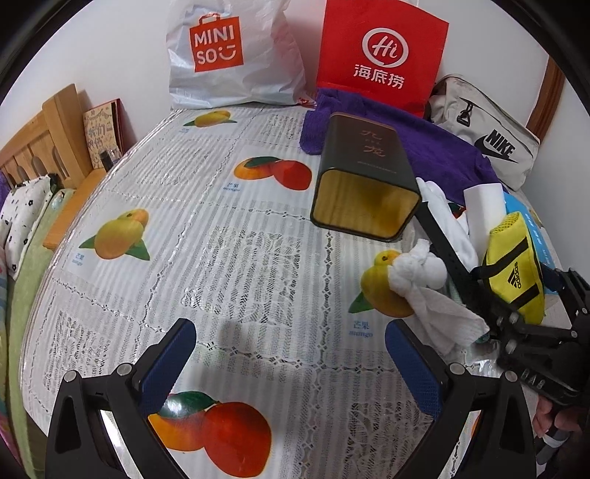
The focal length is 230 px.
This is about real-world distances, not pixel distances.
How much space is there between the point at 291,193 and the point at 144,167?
190 mm

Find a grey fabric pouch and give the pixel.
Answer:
(490, 144)

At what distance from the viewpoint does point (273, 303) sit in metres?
0.149

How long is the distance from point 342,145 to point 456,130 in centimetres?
39.2

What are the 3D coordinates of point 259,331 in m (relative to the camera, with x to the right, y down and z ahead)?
(-0.020, 0.048, 0.137)

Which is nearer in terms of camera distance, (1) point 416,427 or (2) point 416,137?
(1) point 416,427

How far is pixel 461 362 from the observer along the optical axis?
0.425 feet

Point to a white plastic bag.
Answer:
(236, 55)

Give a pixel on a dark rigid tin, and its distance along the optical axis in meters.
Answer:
(365,181), 0.144 meters

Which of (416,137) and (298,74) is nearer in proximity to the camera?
(298,74)

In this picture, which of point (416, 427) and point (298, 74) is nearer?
point (416, 427)

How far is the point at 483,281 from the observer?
5.68 inches

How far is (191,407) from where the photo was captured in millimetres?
105

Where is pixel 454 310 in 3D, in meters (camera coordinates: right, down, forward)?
(0.113, 0.037, 0.124)

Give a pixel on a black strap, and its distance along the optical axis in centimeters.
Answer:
[450, 258], 16.0 centimeters

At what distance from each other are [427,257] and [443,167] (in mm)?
148

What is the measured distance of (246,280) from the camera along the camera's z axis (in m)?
0.157

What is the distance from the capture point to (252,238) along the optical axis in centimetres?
17.9

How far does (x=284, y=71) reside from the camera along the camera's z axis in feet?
0.917

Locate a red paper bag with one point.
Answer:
(384,55)

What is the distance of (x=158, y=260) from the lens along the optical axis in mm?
158

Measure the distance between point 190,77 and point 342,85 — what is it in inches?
10.91
